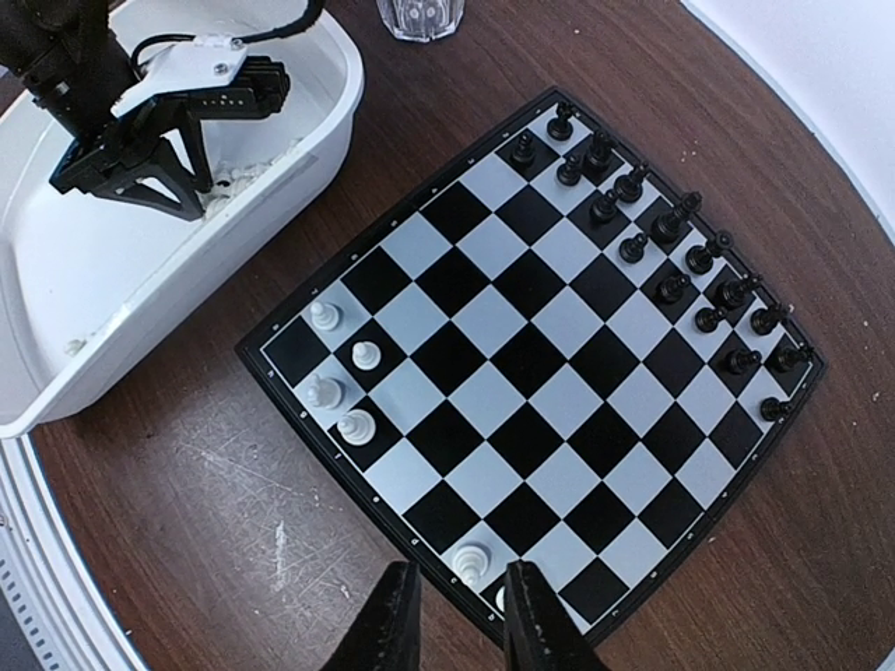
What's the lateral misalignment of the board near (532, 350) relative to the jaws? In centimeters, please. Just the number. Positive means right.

+4.1

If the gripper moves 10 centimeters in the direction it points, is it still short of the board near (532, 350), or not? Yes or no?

Yes

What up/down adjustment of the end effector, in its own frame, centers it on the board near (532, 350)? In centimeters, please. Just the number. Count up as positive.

-2.9

